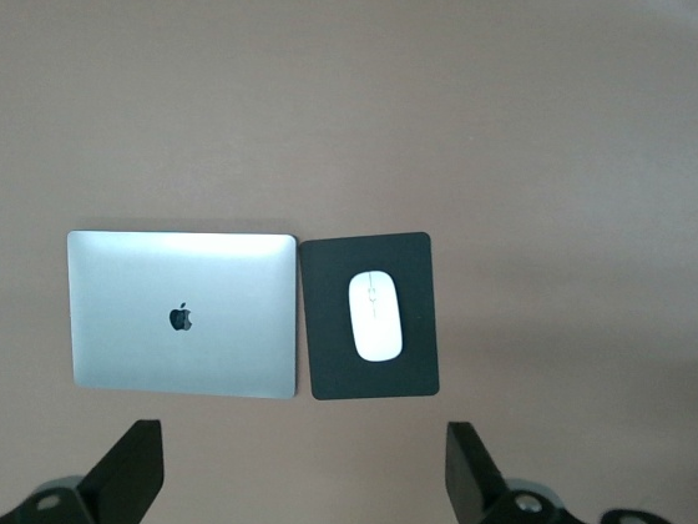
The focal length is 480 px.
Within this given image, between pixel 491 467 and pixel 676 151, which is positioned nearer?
pixel 491 467

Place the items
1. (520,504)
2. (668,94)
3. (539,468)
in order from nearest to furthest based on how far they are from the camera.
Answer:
(520,504) < (668,94) < (539,468)

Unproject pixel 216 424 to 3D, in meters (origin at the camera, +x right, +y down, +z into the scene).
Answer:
(-0.178, 0.218, 0.640)

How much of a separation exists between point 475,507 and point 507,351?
519 mm

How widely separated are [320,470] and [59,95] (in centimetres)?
59.9

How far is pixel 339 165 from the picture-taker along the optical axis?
23.60 inches

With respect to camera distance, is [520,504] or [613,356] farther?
[613,356]

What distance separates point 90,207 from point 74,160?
0.065m

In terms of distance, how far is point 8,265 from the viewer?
2.086ft

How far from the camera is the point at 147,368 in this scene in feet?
2.075

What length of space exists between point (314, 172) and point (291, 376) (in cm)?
26.1

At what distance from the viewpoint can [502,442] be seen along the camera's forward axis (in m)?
0.620

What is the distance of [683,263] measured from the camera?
588 mm

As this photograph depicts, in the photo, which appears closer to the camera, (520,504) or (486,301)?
(520,504)

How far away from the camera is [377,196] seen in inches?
23.64

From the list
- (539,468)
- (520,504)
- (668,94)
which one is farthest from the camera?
(539,468)

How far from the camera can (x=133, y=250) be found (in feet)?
2.019

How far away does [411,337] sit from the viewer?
61.3 cm

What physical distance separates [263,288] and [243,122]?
0.687 feet

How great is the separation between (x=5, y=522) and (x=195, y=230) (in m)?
0.538

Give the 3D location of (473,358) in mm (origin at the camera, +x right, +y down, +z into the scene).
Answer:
(156, 122, 613)

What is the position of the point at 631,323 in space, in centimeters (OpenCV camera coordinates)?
(34.5, 7.6, 59.8)

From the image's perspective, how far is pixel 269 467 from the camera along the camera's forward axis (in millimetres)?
641
